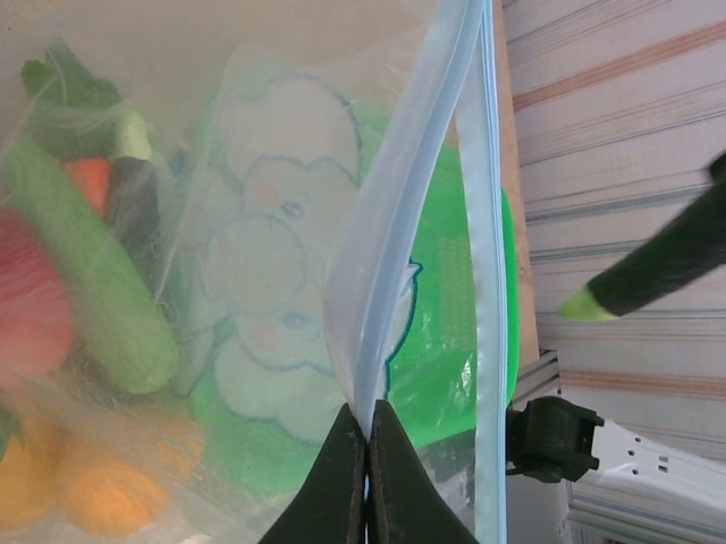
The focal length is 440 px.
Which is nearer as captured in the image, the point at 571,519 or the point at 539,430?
the point at 539,430

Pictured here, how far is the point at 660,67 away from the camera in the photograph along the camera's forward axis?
2.244 ft

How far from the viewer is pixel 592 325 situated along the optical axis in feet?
2.538

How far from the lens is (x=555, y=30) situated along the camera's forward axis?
2.573ft

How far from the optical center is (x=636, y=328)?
72.7 cm

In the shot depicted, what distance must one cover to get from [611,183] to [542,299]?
237 millimetres

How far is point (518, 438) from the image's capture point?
50.8cm

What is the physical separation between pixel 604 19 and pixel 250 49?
65.9 centimetres

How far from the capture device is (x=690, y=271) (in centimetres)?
20.8

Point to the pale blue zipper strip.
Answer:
[380,283]

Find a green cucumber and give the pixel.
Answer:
[98, 311]

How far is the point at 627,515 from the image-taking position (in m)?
0.739

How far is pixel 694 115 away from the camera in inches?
25.96

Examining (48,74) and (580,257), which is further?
(580,257)

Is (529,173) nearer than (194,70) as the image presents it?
No

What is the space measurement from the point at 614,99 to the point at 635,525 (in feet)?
2.341

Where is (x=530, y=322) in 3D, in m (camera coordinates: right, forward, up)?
(0.293, 0.752, -0.091)

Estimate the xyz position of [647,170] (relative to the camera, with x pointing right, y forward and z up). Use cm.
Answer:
(46.4, 70.4, 15.9)

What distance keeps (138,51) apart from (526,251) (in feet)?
2.148
